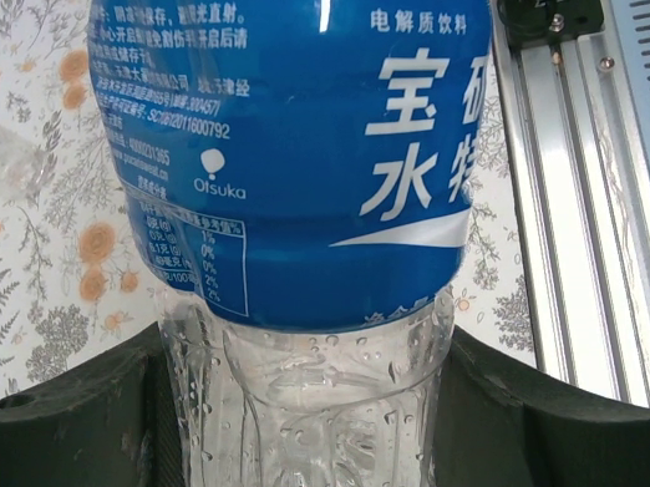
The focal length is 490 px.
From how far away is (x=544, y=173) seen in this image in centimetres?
37.5

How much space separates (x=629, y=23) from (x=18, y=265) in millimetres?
583

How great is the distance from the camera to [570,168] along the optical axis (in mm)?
372

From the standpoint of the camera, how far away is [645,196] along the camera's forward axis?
35.4 centimetres

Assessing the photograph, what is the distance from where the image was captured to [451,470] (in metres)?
0.105

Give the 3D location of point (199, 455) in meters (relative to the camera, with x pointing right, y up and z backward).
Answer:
(-0.028, -0.047, -0.106)

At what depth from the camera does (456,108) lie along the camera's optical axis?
6.3 centimetres

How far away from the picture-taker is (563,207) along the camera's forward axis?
36.5cm

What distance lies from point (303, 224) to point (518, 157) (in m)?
0.362

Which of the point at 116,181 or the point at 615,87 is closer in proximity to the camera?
the point at 615,87

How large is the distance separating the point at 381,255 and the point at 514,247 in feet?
1.079

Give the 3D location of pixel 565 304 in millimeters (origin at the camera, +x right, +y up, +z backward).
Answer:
(169, -43, -347)

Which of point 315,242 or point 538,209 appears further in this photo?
point 538,209

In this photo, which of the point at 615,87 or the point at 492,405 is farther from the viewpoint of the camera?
the point at 615,87

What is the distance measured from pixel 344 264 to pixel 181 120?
0.091 feet

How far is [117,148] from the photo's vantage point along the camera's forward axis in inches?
2.86

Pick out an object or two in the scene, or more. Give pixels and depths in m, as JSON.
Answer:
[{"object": "blue-label bottle", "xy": [285, 137], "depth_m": 0.057}]

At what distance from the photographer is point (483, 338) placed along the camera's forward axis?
1.158ft
